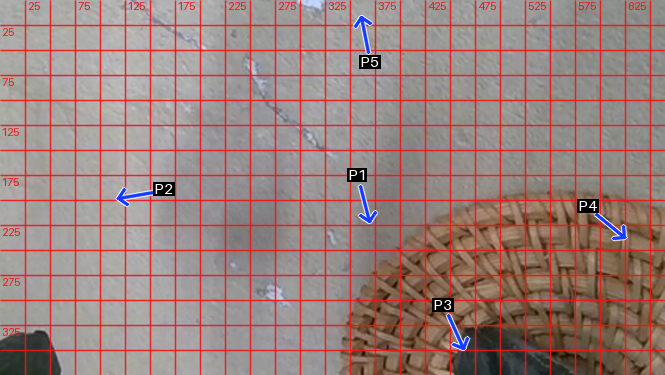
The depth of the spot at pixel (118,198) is 18.5 centimeters.
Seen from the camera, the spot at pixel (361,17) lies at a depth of 15.0 centimeters.
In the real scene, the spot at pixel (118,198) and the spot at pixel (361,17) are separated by 8.1 centimeters, point to point.
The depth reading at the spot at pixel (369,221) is 16.1 centimeters.
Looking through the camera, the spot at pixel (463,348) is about 15.1 centimeters away.
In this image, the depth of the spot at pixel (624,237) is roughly 13.9 centimeters.
